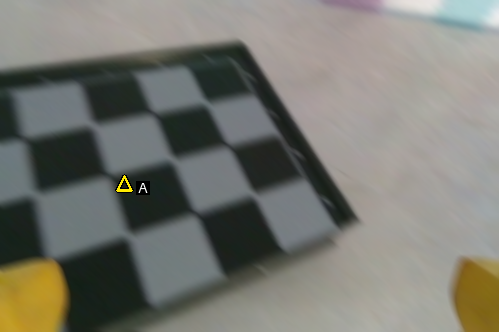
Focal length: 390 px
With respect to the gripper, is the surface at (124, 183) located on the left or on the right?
left
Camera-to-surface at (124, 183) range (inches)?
9.1
